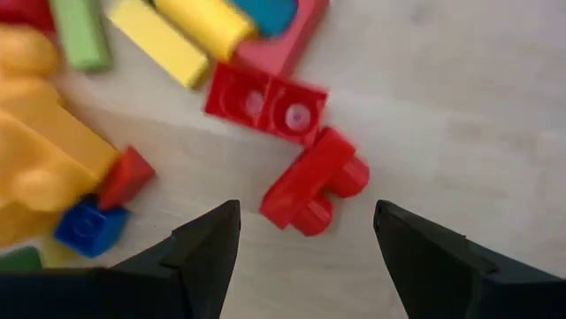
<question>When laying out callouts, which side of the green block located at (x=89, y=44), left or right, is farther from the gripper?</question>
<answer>left</answer>
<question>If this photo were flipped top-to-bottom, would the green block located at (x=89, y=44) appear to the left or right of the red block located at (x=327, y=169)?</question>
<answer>left</answer>
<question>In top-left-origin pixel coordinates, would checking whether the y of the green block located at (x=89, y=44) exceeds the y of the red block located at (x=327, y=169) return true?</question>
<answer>no</answer>
